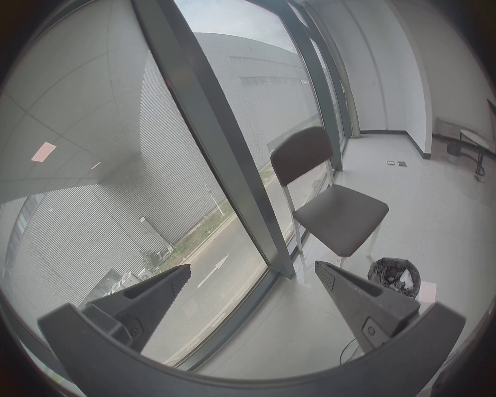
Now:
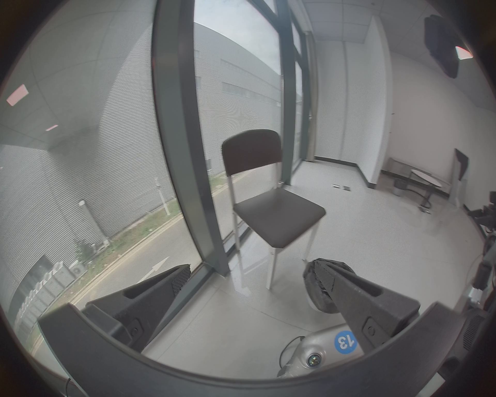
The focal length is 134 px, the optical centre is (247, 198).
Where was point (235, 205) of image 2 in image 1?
[294, 212]
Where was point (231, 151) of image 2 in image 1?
[282, 161]
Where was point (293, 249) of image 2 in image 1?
hidden
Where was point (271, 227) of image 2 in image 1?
[336, 235]
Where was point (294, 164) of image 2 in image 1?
[342, 144]
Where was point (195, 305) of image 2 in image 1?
[265, 307]
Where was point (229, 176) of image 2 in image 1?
[284, 185]
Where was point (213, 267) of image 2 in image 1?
[279, 271]
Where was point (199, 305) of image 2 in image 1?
[268, 307]
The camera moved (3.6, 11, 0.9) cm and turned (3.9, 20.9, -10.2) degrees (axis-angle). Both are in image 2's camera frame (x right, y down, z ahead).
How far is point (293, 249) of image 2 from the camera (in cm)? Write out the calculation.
Same point in image 1: hidden, so can't triangulate
Depth by eye ≈ 94.2 cm
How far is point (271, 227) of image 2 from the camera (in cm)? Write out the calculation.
Same point in image 1: (336, 235)
Lens distortion: too large to triangulate
Depth by eye ≈ 54.2 cm
